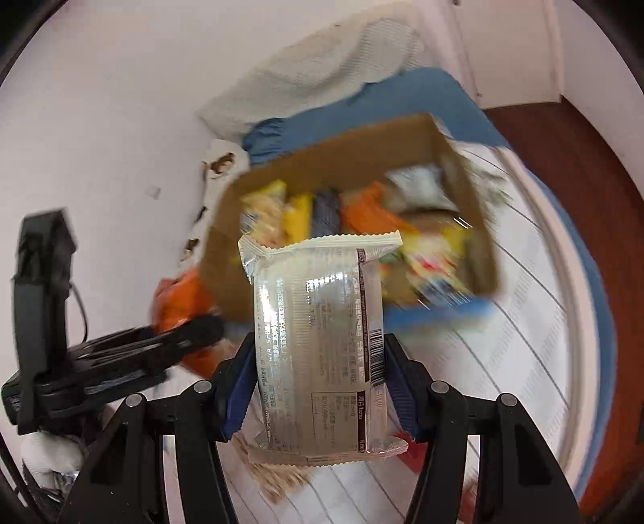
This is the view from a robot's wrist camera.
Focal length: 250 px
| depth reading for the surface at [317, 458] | 9 centimeters |
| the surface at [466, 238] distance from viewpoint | 24 centimeters |
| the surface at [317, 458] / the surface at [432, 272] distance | 21 centimeters |
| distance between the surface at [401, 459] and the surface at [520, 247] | 28 centimeters |
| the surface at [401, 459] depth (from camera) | 21 centimeters |
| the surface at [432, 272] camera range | 24 centimeters |
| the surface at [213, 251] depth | 35 centimeters |
